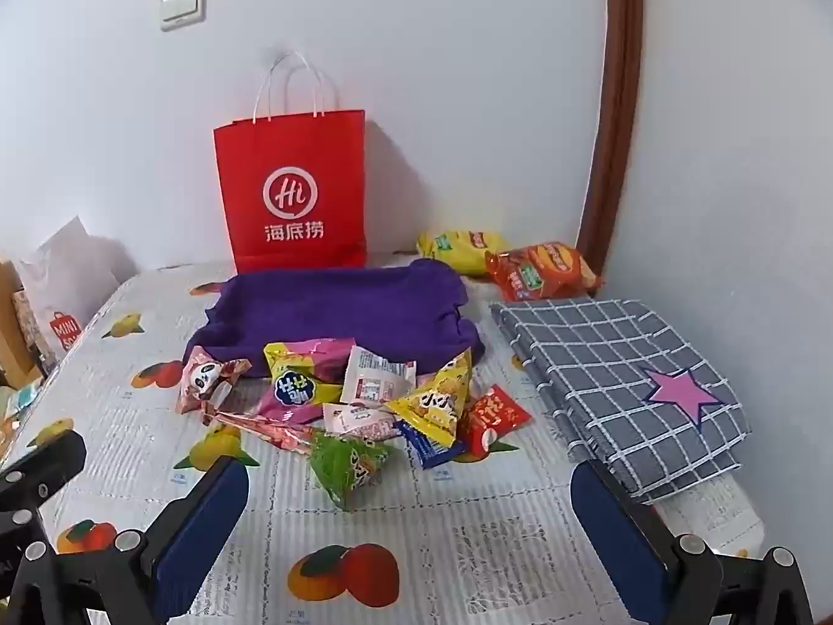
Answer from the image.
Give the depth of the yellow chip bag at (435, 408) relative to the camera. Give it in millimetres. 329
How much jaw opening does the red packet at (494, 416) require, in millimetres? 43
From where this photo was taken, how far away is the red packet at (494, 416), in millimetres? 358
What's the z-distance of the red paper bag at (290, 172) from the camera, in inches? 19.9
